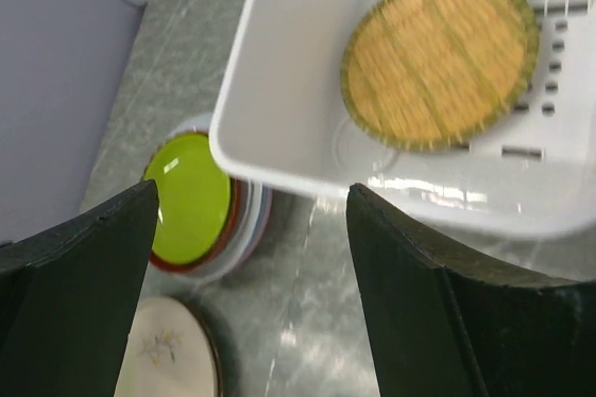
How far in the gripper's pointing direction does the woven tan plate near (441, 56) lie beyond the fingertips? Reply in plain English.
Looks like 9.1 inches.
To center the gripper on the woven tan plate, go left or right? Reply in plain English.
My answer: right.
